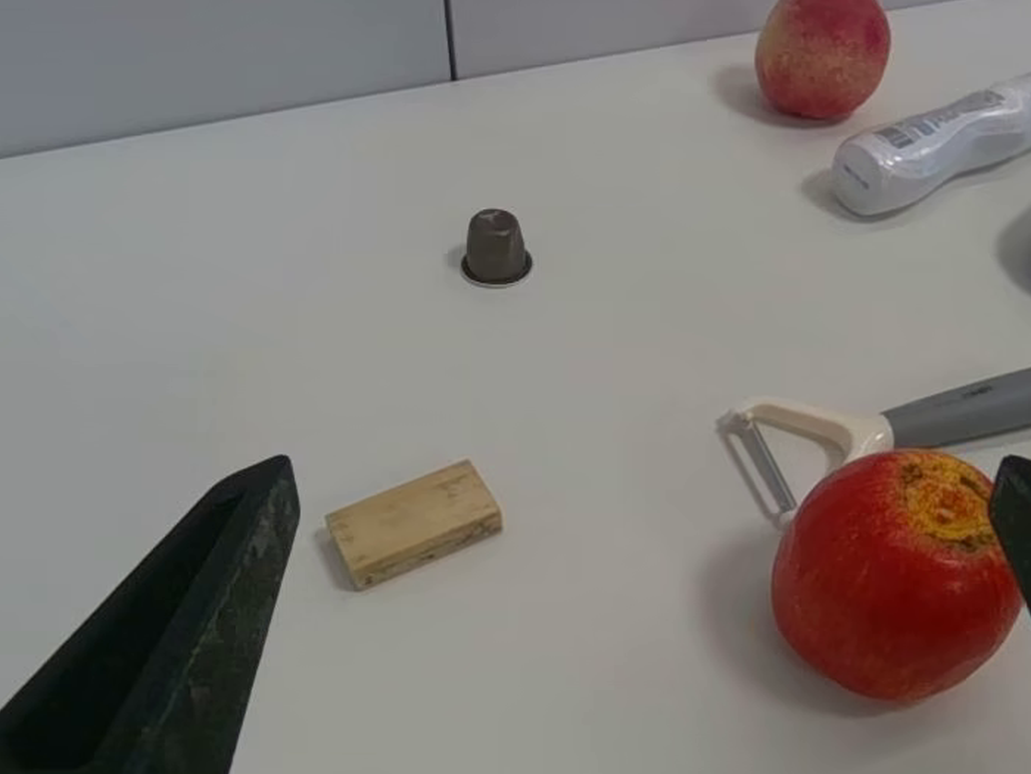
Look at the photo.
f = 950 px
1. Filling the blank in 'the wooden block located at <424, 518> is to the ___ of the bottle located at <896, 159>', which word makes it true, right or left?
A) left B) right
A
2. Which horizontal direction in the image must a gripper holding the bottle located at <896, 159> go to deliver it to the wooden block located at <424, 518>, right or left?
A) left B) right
A
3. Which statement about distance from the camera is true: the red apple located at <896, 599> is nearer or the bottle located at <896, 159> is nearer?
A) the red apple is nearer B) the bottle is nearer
A
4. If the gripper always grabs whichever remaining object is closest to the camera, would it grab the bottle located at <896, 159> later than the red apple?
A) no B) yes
B
